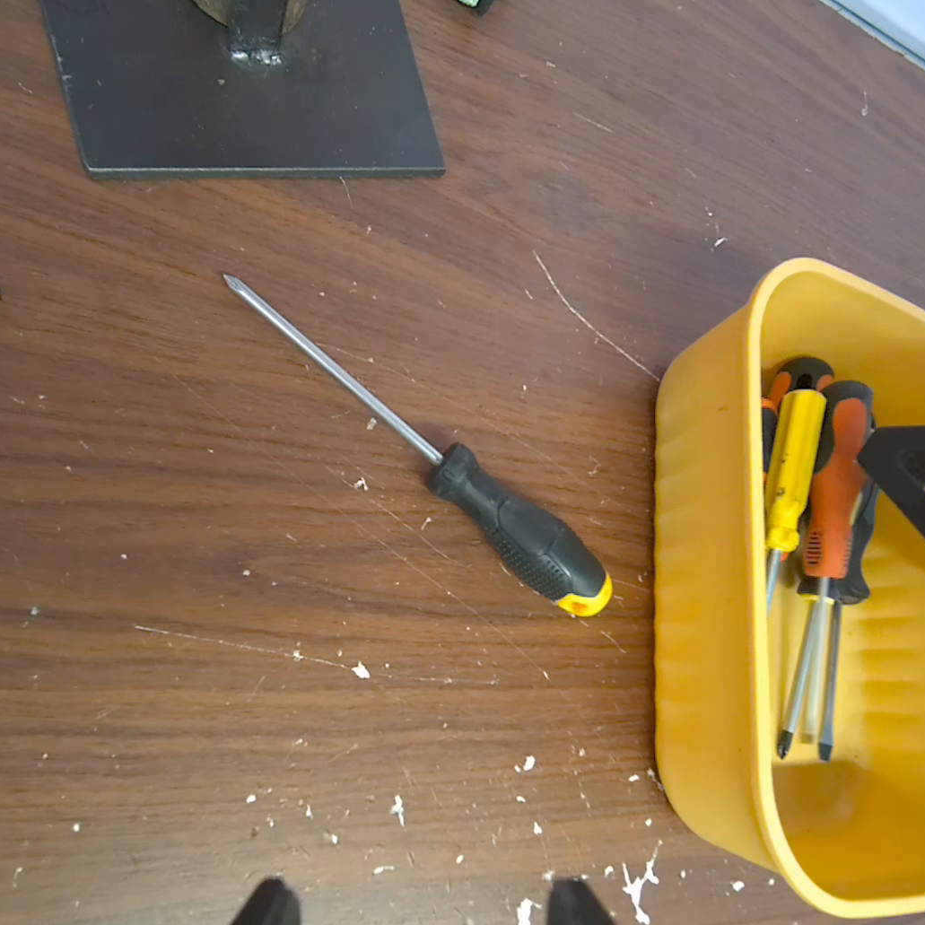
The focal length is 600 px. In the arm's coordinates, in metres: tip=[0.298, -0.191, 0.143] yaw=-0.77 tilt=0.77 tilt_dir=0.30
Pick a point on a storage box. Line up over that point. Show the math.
Storage box: pixel (709, 617)
Spot straight below the gripper: (261, 769)
Offset right in the picture ~ 0.163 m
Offset up in the picture ~ 0.049 m
Picture right, in the arm's axes = (cos(yaw), sin(yaw)) = (cos(-0.77), sin(-0.77)) = (0.718, -0.696)
Picture up, in the arm's axes = (-sin(yaw), cos(yaw)) = (0.696, 0.718)
Move = offset right * picture right + offset up * picture up = 0.163 * (0.718, -0.696) + 0.049 * (0.696, 0.718) = (0.151, -0.078) m
Goal = tip + move = (0.298, -0.191) + (0.151, -0.078) = (0.449, -0.269) m
Distance to move = sqrt(0.151**2 + (-0.078)**2) = 0.170 m
Lined up before moving (within 0.02 m)? 0.170 >= 0.02, so no
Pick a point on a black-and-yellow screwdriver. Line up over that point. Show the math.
Black-and-yellow screwdriver: pixel (519, 532)
Spot straight below the gripper: (261, 769)
Offset right in the picture ~ 0.092 m
Offset up in the picture ~ 0.079 m
Picture right, in the arm's axes = (cos(yaw), sin(yaw)) = (cos(-0.77), sin(-0.77)) = (0.718, -0.696)
Picture up, in the arm's axes = (-sin(yaw), cos(yaw)) = (0.696, 0.718)
Move = offset right * picture right + offset up * picture up = 0.092 * (0.718, -0.696) + 0.079 * (0.696, 0.718) = (0.121, -0.007) m
Goal = tip + move = (0.298, -0.191) + (0.121, -0.007) = (0.419, -0.198) m
Distance to move = sqrt(0.121**2 + (-0.007)**2) = 0.121 m
Lined up before moving (within 0.02 m)? 0.121 >= 0.02, so no
